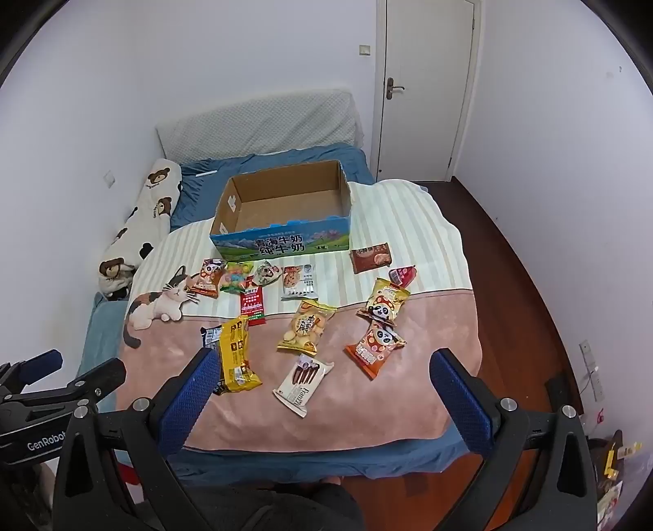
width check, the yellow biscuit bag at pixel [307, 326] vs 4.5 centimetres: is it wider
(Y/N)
Y
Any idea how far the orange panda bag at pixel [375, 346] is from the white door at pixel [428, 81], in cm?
204.8 centimetres
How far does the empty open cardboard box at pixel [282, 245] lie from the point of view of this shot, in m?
0.595 metres
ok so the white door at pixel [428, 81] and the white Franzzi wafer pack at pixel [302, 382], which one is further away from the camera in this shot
The white door
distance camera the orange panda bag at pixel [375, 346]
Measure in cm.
48.1 centimetres
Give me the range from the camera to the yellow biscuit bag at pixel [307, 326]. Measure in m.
0.522 metres
